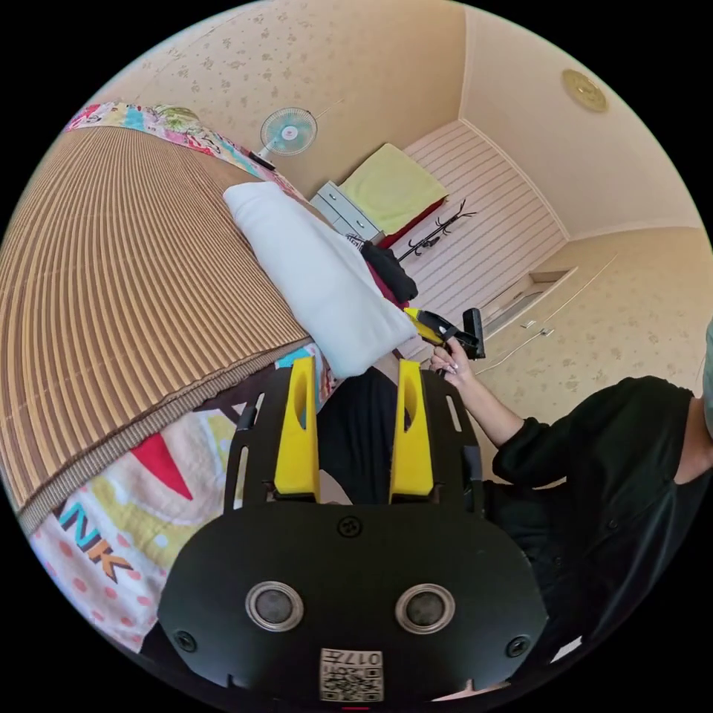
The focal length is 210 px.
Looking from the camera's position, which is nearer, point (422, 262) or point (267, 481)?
point (267, 481)

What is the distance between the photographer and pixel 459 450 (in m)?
0.07

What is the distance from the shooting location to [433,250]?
7.328 feet

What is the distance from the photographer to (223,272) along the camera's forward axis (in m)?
0.17

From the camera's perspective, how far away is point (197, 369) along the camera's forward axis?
0.377ft

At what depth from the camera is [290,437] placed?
0.08 meters

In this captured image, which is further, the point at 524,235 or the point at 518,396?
the point at 524,235

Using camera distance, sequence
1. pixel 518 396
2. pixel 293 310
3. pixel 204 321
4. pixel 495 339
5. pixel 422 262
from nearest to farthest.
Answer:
pixel 204 321, pixel 293 310, pixel 518 396, pixel 495 339, pixel 422 262

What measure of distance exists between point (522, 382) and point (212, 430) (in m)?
1.29

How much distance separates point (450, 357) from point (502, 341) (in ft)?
4.82

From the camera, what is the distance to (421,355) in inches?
103.80

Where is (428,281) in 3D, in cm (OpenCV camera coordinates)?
(84.1, -101.9, 239.0)

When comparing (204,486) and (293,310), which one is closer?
(204,486)

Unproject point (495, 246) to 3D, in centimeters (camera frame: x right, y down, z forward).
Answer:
(169.3, -146.2, 205.8)

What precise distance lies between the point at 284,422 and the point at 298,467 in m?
0.02

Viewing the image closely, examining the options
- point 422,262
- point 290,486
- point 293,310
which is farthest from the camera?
point 422,262

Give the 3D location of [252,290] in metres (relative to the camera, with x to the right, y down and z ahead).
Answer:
(-0.112, -0.076, 0.193)

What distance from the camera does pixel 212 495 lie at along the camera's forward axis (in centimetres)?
8.2

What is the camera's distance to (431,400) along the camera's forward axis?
93 millimetres

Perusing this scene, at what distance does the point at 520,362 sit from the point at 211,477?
149.5cm

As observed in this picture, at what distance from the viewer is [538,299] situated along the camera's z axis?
4.684ft

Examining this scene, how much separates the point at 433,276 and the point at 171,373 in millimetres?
2705

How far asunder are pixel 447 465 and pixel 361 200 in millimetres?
2559
